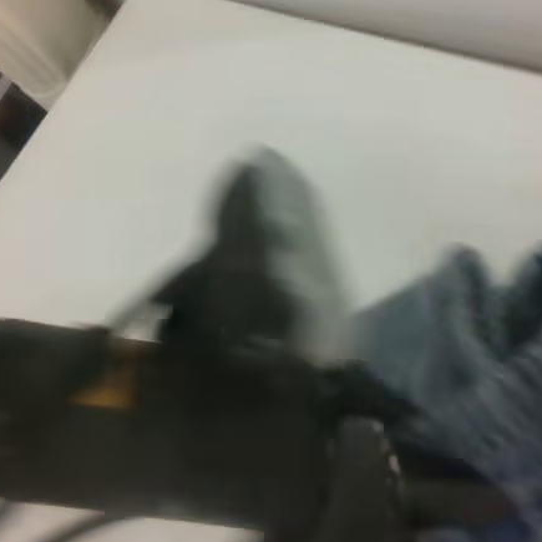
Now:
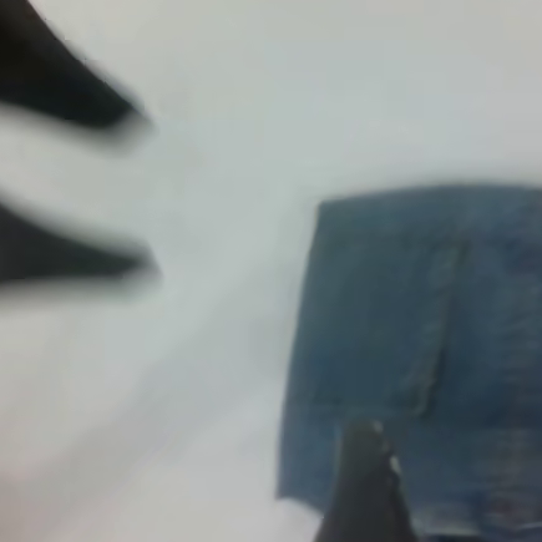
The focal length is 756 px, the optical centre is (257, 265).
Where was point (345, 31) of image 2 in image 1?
[367, 171]
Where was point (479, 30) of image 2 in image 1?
[489, 169]
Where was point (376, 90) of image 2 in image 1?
[397, 224]
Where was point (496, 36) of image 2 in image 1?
[505, 175]
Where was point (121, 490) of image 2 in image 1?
out of view
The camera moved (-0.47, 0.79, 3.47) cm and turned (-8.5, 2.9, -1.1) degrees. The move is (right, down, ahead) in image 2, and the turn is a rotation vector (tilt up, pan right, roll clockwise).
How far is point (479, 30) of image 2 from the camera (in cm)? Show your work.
Same point in image 1: (489, 169)
Lens distortion: small
Without the rotation = (489, 169) rotated by (8.5, -2.9, 1.1) degrees = (457, 58)
Disparity in y = 58 - 30 = 28 px
Pixels from centre = 58 - 265 = -207 px
Depth = (focal length * move down - pixels from centre * move ahead) / disparity = (756 * 0.79 - (-207) * 3.47) / 28 = (597.24 - (-718.29)) / 28 = 1315.53 / 28 = 47.0 cm
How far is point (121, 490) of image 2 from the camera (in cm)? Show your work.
Same point in image 1: out of view, so can't triangulate
Depth by eye ~ 51.4 cm
